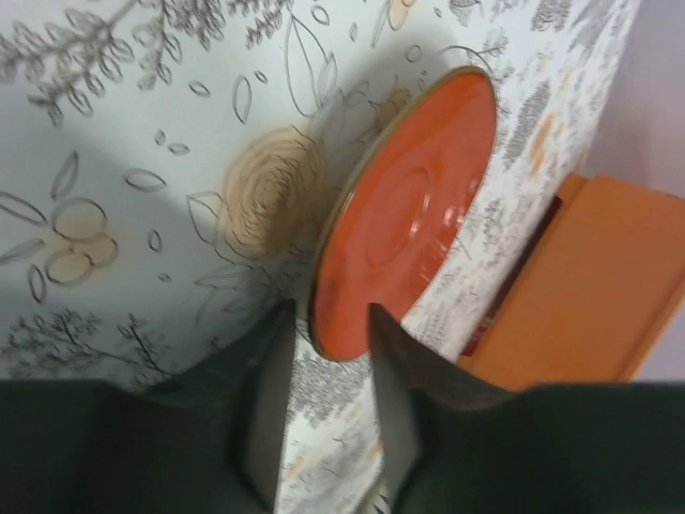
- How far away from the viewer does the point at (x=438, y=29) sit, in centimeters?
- approx. 14.1 cm
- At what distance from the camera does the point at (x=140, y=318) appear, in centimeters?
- approx. 10.1 cm
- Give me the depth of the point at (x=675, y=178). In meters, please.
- approx. 0.582 m
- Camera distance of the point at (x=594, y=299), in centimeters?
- approx. 48.0 cm
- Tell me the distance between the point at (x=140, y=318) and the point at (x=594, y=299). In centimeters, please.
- approx. 51.5 cm
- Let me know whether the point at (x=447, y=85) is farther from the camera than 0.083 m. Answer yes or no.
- yes
